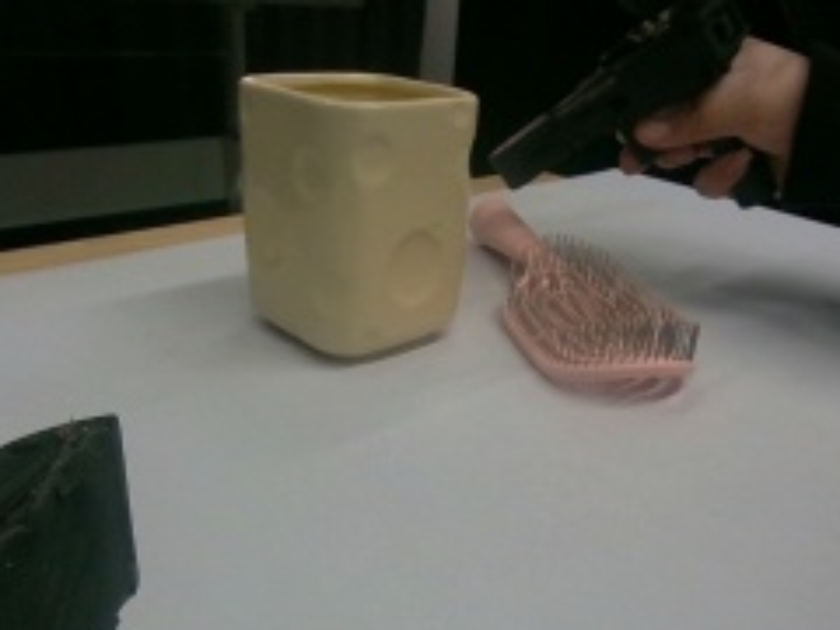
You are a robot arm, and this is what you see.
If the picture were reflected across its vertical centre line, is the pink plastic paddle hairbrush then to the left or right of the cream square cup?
left
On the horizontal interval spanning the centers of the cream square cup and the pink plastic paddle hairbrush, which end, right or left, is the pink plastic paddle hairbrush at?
right
